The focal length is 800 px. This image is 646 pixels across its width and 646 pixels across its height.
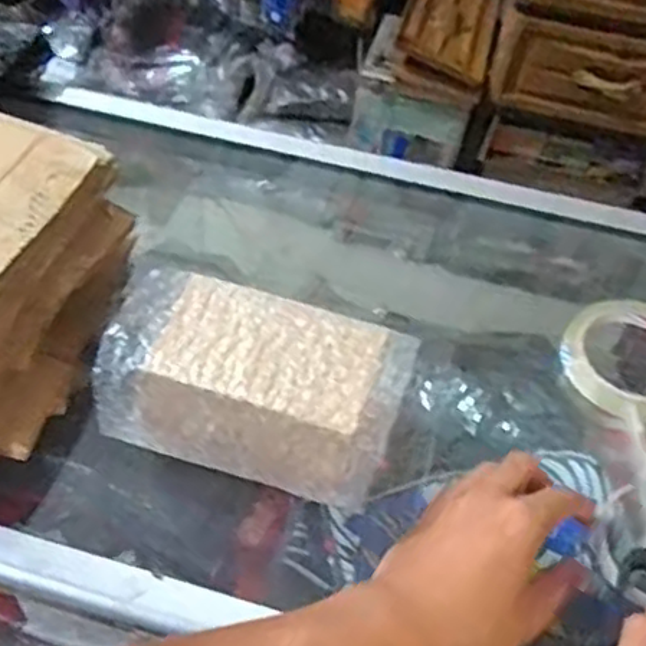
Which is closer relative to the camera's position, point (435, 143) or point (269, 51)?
point (435, 143)

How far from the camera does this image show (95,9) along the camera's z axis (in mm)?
1994

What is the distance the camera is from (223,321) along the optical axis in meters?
0.479

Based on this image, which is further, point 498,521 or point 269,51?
point 269,51

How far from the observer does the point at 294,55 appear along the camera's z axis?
198.1cm

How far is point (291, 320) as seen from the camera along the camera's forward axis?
48.3 centimetres

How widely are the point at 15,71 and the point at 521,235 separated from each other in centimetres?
160.1

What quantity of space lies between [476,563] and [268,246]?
218.3 centimetres

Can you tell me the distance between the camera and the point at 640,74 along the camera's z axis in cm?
160.6

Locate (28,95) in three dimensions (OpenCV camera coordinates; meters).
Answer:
(-0.270, -0.207, 0.731)

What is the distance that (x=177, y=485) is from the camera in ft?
1.972

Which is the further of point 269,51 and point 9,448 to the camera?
point 269,51

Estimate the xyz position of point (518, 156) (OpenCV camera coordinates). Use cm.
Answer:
(42.5, -36.3, 184.7)

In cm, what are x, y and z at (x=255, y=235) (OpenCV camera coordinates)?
(-22.0, -27.5, 257.2)

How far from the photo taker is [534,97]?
1679 mm

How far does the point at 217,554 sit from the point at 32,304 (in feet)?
0.864

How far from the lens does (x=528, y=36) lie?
1.581 meters

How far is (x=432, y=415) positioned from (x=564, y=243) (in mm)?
1563

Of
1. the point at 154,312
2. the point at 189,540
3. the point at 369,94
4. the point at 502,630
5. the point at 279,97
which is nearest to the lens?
the point at 502,630

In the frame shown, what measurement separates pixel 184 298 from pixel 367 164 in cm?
35.5

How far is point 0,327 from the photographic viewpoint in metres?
0.458

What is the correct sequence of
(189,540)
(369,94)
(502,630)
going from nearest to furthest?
(502,630) → (189,540) → (369,94)

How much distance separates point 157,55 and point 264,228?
0.645 m
